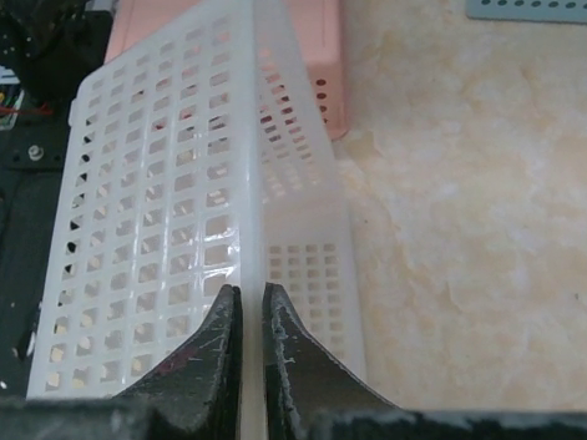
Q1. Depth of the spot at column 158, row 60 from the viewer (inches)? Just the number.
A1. 8.7

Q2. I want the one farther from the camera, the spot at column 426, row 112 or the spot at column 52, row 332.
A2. spot at column 426, row 112

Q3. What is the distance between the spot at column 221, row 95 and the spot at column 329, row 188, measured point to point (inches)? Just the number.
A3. 6.6

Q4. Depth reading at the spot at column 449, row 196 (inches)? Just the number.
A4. 17.6

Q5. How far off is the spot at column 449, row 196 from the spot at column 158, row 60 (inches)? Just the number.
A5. 11.6

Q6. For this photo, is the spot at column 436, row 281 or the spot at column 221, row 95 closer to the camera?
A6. spot at column 221, row 95

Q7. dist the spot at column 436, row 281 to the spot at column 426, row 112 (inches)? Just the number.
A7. 6.3

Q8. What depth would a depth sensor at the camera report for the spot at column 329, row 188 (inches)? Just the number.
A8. 13.7

